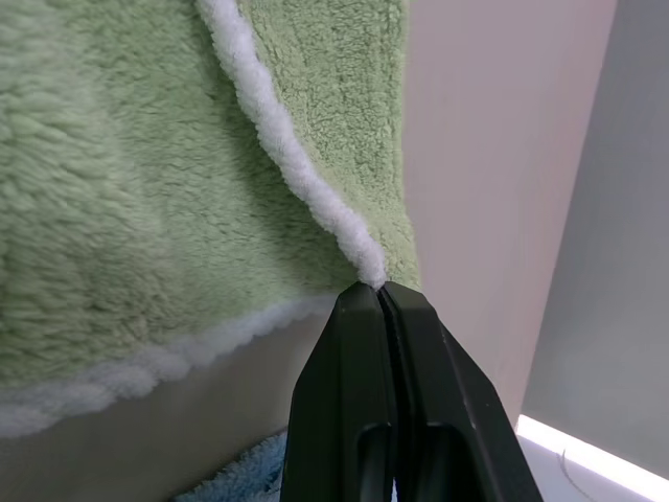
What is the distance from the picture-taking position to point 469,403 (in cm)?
6.3

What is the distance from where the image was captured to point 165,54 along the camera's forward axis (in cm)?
6.9

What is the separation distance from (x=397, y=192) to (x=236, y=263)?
5.4cm

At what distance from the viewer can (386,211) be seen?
4.52 inches

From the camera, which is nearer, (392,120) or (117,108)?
(117,108)

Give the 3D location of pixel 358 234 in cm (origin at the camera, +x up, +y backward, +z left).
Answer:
(0.3, -8.7, -0.6)

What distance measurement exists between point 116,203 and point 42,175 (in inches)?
0.39

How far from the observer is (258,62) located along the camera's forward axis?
0.251ft

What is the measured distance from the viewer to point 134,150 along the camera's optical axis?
6.8 centimetres

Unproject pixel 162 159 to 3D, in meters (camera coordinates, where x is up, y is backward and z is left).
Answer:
(0.016, -0.073, 0.029)

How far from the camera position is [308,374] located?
6.6 centimetres

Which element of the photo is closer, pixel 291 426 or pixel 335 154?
pixel 291 426

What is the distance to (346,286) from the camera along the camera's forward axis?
0.10 meters

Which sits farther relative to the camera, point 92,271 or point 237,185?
point 237,185

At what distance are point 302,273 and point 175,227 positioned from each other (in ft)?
0.11

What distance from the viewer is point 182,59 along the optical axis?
71 millimetres

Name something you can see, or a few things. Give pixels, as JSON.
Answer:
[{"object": "towel", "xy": [127, 157]}]
